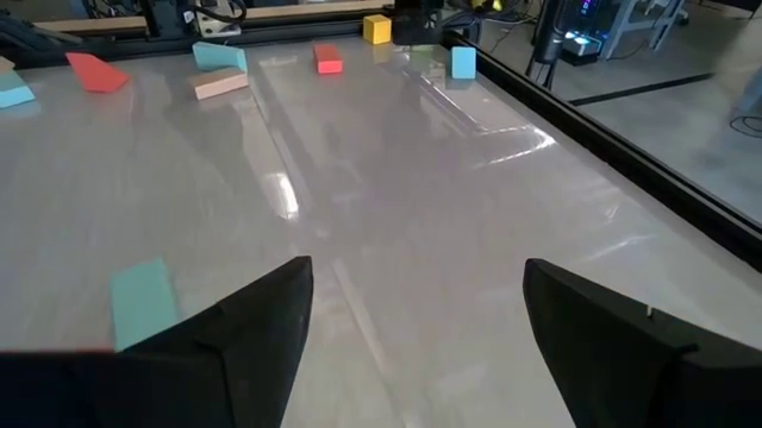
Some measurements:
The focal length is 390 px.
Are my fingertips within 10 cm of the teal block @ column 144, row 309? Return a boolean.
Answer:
false
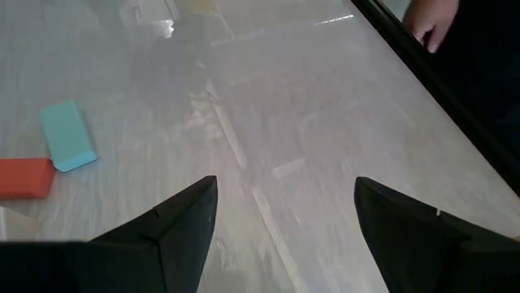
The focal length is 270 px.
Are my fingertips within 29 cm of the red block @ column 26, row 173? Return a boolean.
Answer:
true
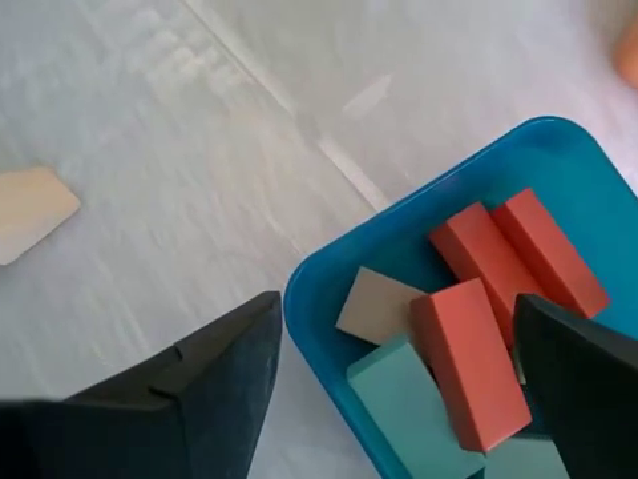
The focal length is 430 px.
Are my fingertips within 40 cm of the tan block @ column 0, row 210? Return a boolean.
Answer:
true
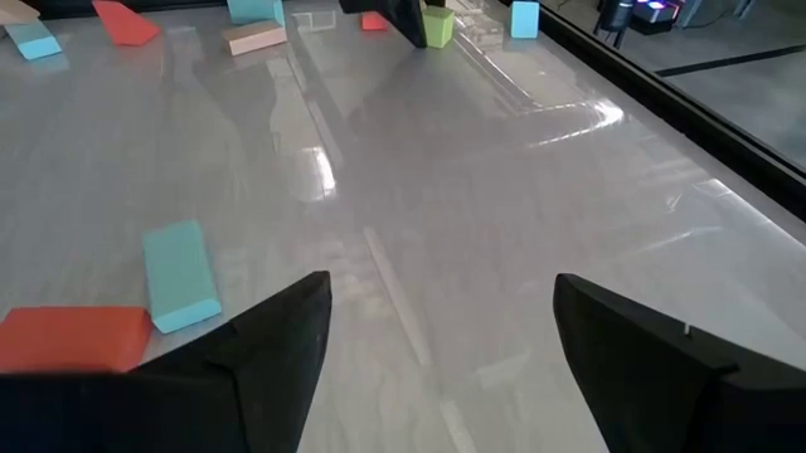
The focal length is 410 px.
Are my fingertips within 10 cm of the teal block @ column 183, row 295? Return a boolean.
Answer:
false
